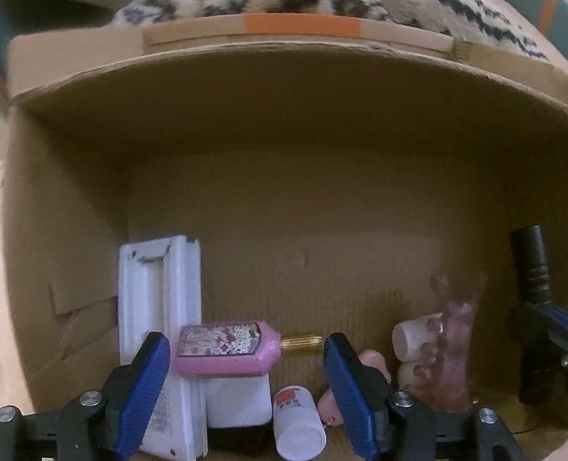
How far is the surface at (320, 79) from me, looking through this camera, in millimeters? around 91 millimeters
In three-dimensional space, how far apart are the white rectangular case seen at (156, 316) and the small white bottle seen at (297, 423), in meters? around 0.090 meters
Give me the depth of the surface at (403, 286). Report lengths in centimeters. around 17.2 centimeters
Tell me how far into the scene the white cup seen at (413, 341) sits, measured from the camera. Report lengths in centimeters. around 15.8 centimeters
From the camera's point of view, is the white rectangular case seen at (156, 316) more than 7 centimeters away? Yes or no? yes
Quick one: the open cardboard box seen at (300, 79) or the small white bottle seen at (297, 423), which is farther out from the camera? the small white bottle
